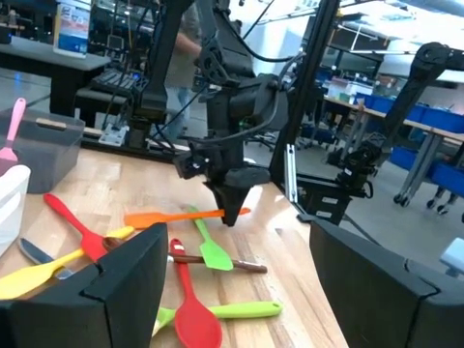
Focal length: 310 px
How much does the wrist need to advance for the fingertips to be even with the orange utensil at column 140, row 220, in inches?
About 12.7 in
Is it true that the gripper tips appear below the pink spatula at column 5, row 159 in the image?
Yes
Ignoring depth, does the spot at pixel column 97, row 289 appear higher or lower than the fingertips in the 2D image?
Lower
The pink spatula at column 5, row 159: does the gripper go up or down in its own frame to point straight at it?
Down
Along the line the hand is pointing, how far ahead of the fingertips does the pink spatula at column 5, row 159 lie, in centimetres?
About 32.3 cm
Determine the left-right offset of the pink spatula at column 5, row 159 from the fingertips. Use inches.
11.7 in to the left
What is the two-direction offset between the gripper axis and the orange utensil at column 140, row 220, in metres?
0.113 m to the left; 0.166 m down
